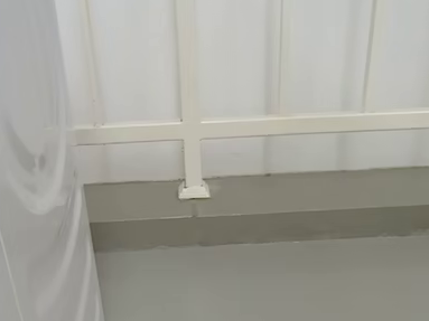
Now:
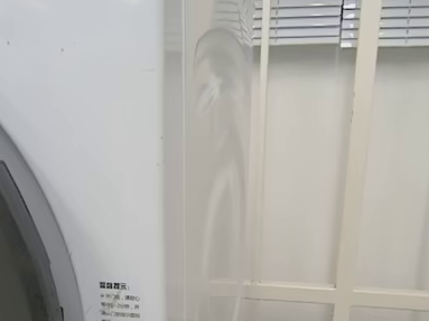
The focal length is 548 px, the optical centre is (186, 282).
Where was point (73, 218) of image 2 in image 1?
out of view
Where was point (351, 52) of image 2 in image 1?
out of view
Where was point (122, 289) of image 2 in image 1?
out of view
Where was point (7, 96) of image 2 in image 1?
out of view
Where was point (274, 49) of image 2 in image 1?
out of view
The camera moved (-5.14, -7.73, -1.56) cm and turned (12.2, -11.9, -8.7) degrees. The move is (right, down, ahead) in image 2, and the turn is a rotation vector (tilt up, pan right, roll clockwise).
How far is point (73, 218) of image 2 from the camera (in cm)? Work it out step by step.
Same point in image 1: out of view, so can't triangulate
Depth by eye ≈ 37.0 cm
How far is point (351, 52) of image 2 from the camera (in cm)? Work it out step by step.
Same point in image 1: out of view, so can't triangulate
Depth by eye ≈ 106.4 cm
